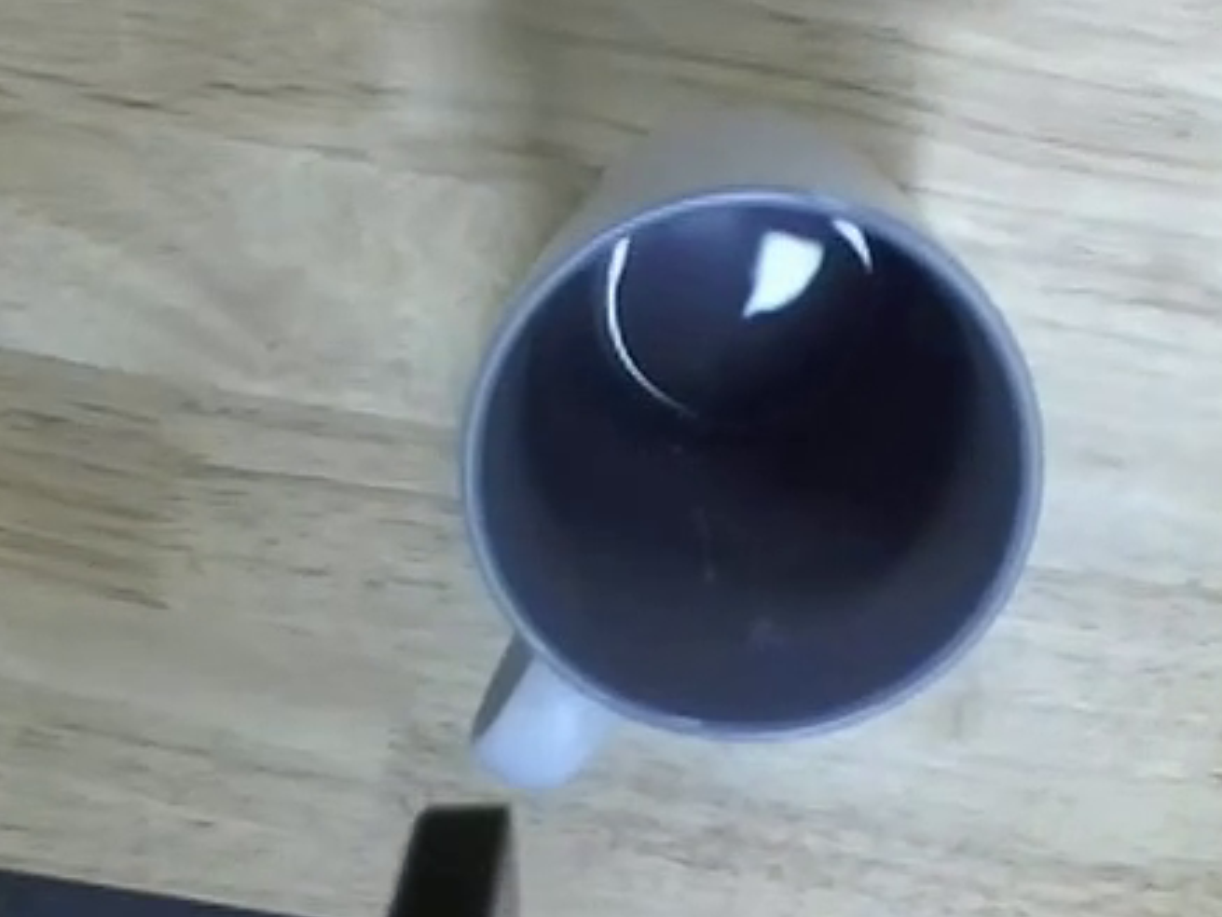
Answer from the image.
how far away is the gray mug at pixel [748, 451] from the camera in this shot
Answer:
0.410 metres
